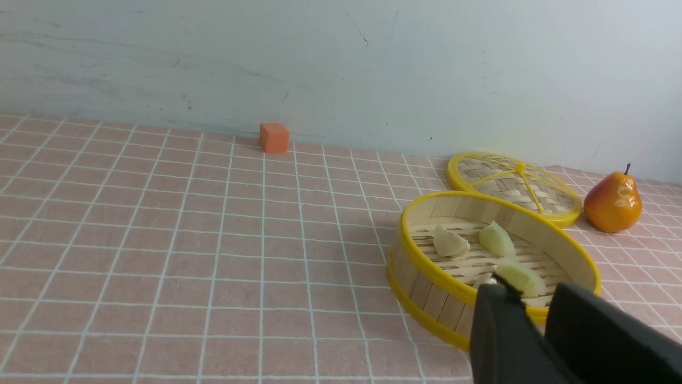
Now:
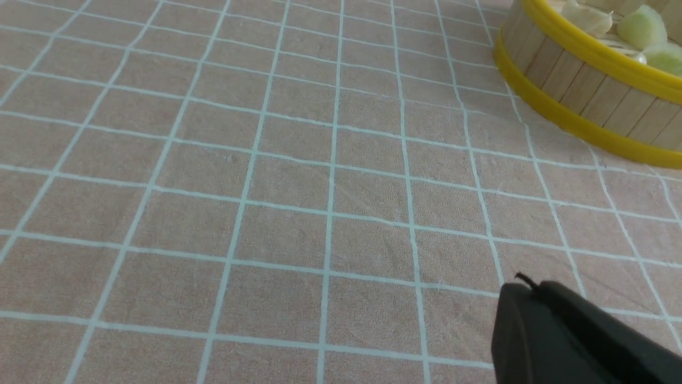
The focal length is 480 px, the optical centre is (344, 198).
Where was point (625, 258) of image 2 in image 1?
out of view
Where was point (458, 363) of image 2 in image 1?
out of view
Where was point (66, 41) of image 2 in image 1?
[30, 336]
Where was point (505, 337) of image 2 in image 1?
on the gripper
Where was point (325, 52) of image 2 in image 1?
[249, 299]
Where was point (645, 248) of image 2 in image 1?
out of view
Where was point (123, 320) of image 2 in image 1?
out of view
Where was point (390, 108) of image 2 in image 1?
[305, 348]
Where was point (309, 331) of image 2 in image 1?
out of view
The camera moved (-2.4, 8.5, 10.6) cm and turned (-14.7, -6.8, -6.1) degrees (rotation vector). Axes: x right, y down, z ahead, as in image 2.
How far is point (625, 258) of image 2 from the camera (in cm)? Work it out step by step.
Same point in image 1: out of view, so can't triangulate
Depth by eye ≈ 30.4 cm
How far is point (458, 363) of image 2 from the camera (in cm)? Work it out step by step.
Same point in image 1: out of view, so can't triangulate
Depth by eye ≈ 22.6 cm
